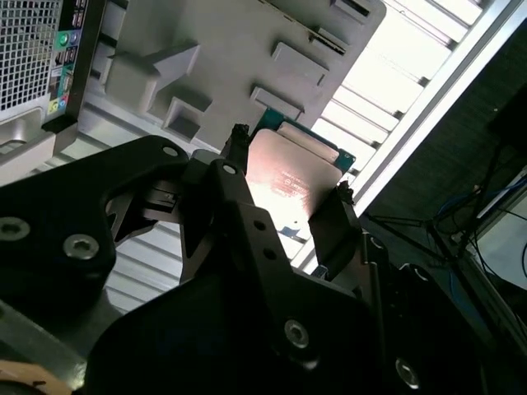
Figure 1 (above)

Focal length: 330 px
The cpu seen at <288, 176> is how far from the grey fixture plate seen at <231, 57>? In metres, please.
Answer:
0.229 m
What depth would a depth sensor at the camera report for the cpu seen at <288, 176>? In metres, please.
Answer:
0.145 m
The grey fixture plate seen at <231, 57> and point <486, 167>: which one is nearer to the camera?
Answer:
The grey fixture plate seen at <231, 57>
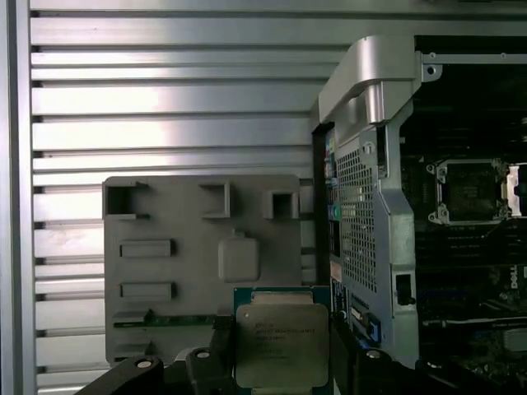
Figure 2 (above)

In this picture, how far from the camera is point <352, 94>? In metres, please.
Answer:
0.241 m
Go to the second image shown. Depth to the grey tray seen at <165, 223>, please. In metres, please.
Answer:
0.363 m
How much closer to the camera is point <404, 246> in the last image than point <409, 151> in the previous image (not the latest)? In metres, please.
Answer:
0.161 m
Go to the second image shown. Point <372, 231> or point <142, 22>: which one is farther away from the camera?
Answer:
Point <142, 22>
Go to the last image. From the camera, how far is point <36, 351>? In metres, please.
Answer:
0.358 m
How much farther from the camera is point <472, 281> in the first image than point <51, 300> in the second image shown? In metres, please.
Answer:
0.641 m
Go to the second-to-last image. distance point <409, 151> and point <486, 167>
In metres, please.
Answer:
1.125 m
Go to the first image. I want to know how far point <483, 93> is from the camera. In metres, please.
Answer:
1.123 m
